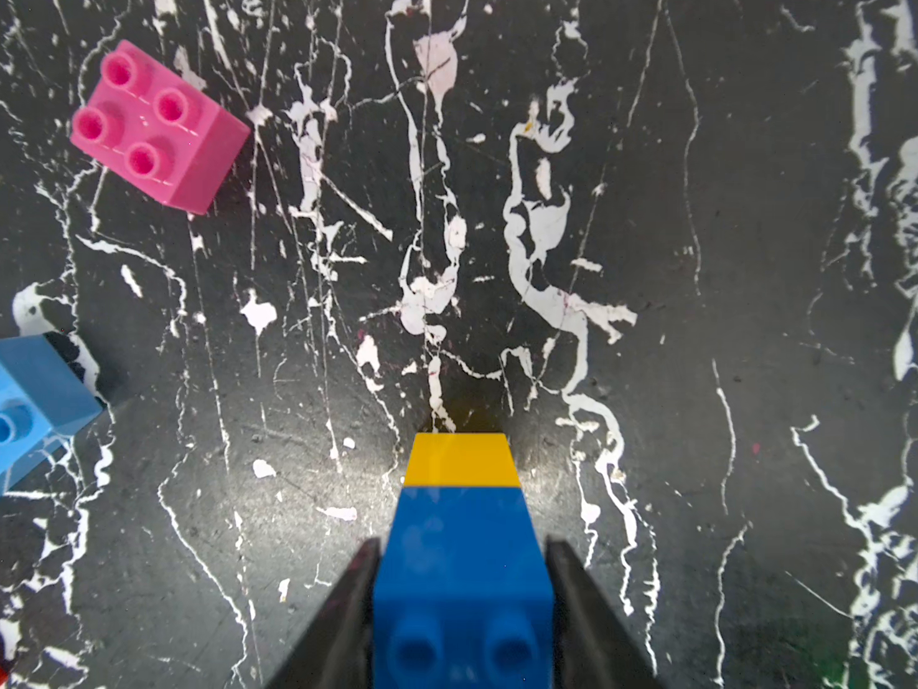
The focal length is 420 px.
The blue block near (x=7, y=404) lies, in relation to the pink brick near (x=156, y=132), on the left side of it in the image.
The pink brick near (x=156, y=132) is the target; the vertical direction the blue block near (x=7, y=404) needs to travel in the image is up.
